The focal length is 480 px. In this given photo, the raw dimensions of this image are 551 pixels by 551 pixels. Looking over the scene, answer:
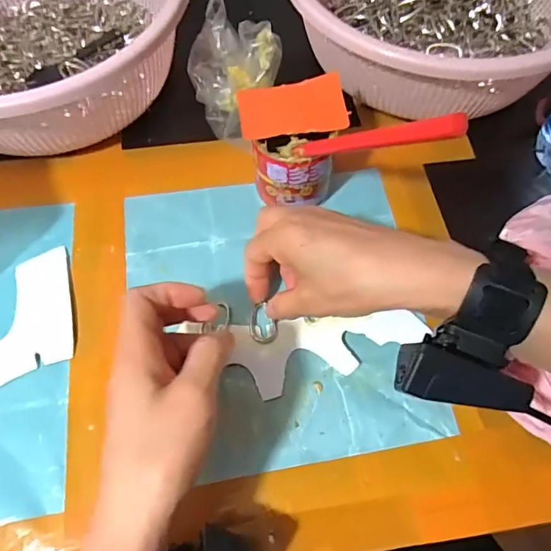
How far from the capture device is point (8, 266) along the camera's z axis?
0.384m

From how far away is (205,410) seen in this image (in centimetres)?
23.7

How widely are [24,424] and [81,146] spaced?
0.249m

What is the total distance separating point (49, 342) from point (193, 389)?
0.171m

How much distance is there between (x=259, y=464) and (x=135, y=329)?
129 mm

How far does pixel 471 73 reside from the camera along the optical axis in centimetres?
36.7

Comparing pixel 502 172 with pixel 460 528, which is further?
pixel 502 172

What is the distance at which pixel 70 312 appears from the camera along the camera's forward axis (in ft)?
1.206

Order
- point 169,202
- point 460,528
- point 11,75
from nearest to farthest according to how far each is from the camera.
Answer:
point 460,528 < point 169,202 < point 11,75

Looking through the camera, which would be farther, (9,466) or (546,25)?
(546,25)

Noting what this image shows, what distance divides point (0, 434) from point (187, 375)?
17.9 cm

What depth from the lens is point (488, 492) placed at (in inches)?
12.18

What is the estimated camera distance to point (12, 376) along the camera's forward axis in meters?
0.348

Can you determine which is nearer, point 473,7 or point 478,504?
point 478,504

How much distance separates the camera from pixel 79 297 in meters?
0.374

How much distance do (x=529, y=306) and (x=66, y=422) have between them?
297mm

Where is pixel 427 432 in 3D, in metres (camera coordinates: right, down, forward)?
(0.103, 0.106, 0.327)

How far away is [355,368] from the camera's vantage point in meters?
0.345

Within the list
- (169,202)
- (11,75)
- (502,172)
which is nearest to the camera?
(169,202)

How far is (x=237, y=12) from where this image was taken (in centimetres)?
53.8

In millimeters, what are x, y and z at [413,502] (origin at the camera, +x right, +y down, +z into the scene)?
(87, 143, 306)

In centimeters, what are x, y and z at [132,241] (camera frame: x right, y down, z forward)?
(-11.8, -2.8, 39.6)

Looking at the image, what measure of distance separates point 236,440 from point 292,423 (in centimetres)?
4.0
